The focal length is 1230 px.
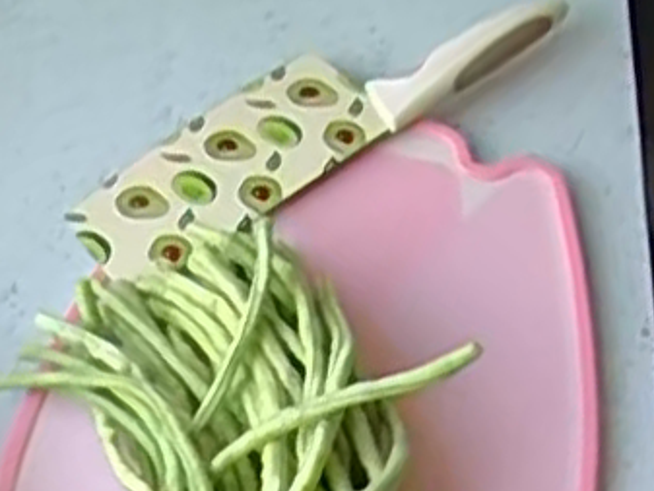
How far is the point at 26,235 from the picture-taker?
1.956 feet

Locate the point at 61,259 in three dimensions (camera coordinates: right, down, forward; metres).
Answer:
(-0.127, 0.006, 0.587)

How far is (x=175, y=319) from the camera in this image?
539mm

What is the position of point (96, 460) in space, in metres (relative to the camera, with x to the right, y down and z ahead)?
(-0.094, 0.088, 0.496)

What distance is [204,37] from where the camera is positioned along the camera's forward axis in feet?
2.252

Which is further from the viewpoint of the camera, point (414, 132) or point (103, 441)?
point (414, 132)

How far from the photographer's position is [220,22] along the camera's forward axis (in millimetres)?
697

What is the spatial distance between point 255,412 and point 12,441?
0.111 meters

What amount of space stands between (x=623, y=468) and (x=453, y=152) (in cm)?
17.8

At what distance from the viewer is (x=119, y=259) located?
57.4cm

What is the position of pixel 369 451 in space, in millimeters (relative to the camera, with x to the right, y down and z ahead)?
(17, 82, 488)

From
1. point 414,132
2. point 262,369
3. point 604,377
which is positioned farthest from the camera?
point 414,132

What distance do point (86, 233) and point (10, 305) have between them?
0.049 meters

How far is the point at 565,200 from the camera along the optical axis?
1.964 feet

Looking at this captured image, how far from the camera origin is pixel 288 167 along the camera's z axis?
60.9 centimetres

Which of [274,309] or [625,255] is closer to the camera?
[274,309]

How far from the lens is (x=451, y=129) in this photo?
63.3cm

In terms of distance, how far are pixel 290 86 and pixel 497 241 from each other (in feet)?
0.452

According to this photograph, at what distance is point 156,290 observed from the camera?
0.548 metres

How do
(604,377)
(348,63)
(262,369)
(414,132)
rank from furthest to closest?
(348,63)
(414,132)
(604,377)
(262,369)

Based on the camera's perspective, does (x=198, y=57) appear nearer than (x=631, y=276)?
No

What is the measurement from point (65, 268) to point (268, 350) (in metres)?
0.133

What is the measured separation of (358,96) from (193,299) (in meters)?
0.164
